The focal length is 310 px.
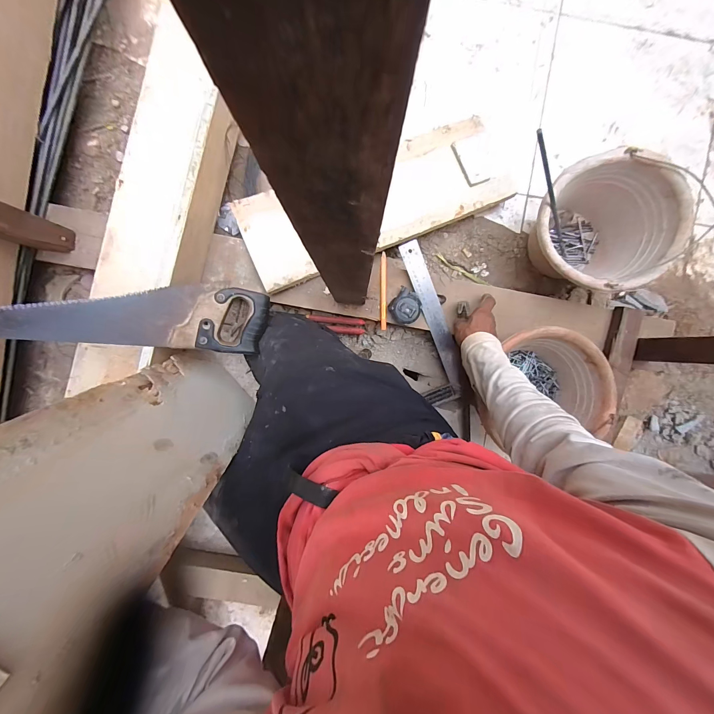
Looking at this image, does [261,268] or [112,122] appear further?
[112,122]

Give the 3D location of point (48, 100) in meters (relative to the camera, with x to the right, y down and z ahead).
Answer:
(-0.580, -0.482, 0.576)

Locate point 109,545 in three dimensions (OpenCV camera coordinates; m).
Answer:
(-0.230, 0.175, 0.285)

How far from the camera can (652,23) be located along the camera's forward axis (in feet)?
2.253

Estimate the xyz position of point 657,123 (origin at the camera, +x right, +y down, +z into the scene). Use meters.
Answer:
(0.685, -0.533, 0.699)

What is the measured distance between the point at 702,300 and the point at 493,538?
36.26 inches

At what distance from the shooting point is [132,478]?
352mm

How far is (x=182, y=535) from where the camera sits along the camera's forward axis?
0.350m

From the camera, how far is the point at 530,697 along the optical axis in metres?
0.133

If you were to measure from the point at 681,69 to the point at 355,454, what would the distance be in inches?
43.54

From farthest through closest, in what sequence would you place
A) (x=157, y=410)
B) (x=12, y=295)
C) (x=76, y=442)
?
(x=12, y=295)
(x=157, y=410)
(x=76, y=442)

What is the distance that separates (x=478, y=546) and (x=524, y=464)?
0.226 meters

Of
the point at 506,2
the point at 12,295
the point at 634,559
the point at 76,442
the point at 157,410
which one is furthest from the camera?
the point at 506,2

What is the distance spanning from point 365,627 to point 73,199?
37.30 inches

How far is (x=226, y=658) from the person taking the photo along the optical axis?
313 millimetres

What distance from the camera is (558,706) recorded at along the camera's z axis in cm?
12.7

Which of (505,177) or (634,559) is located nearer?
(634,559)

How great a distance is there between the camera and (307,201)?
0.181m

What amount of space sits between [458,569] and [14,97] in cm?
94.1

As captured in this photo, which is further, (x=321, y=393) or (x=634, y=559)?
(x=321, y=393)

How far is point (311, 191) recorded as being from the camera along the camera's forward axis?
6.66 inches

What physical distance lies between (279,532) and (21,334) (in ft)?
1.702

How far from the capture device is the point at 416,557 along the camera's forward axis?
0.239 m
